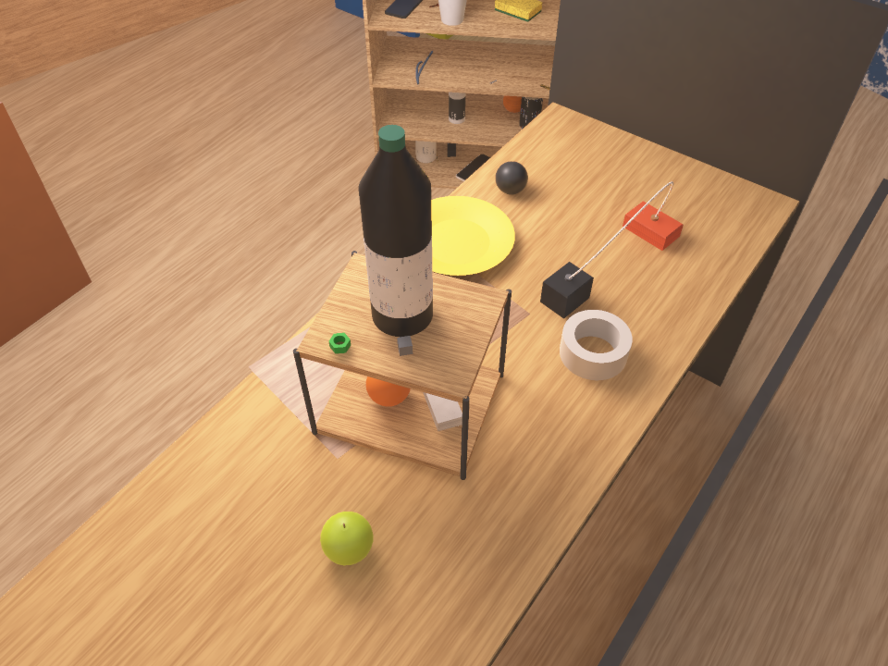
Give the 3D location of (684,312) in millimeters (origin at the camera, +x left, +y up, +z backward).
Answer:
(-430, 37, -1409)

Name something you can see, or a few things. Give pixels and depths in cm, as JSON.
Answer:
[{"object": "cube", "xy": [404, 345], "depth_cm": 106.8}, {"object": "plate", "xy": [468, 235], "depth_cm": 153.0}]

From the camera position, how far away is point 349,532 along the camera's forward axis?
1.066 m

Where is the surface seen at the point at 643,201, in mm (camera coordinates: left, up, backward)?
(-393, 260, -1548)

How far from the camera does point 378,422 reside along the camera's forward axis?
1.243 metres

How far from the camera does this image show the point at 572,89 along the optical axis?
1767 millimetres

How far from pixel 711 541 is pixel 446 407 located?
0.912m

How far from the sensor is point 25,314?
7.159 ft

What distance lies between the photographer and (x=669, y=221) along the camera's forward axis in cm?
151.0

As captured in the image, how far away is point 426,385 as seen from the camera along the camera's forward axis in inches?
41.27

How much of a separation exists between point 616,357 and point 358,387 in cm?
42.4

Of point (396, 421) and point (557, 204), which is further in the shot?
point (557, 204)

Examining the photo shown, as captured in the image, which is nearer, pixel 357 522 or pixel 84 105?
pixel 357 522

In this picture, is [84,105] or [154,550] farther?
[84,105]

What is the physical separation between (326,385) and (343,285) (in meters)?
0.215

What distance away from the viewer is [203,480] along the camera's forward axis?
119.1 cm

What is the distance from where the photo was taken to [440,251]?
4.927 feet

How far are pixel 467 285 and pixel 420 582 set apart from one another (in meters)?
0.428
